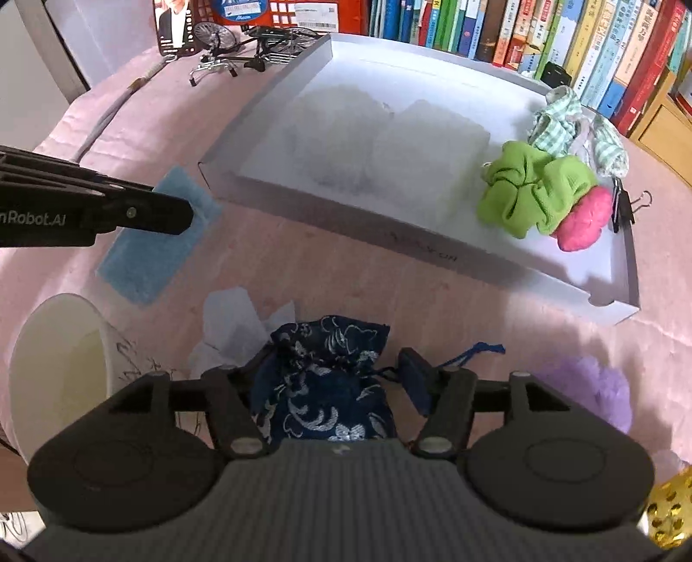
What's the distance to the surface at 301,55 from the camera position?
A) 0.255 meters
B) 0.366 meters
A)
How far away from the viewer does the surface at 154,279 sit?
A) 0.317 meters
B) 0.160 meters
B)
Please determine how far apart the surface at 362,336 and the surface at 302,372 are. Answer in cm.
2.9 centimeters.
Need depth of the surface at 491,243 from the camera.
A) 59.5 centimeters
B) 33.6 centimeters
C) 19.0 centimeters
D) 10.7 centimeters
C)
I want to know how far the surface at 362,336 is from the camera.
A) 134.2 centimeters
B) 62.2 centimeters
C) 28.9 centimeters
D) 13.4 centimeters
D)
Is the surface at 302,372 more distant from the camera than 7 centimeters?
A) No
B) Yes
B)
